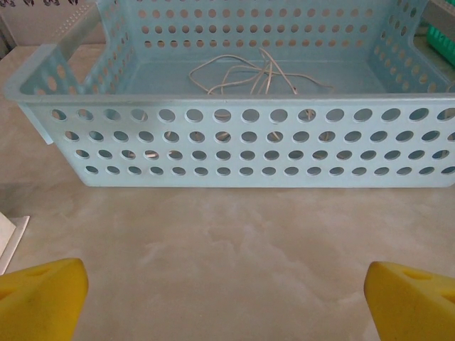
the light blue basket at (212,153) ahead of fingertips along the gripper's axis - 3.5in
